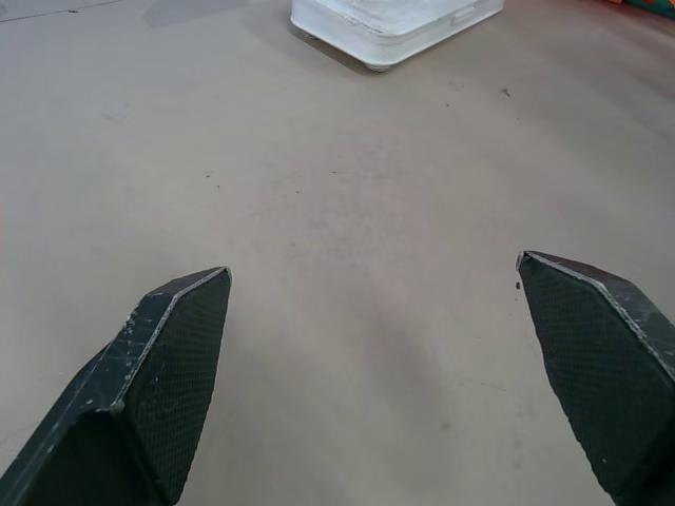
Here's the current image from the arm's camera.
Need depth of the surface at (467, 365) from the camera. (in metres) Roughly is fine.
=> 0.15 metres
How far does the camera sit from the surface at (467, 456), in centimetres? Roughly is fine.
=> 13 centimetres
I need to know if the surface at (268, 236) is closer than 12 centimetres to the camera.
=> no
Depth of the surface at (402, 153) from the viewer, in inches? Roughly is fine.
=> 9 inches
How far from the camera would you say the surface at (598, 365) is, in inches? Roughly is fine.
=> 3 inches
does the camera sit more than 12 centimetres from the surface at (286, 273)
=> yes
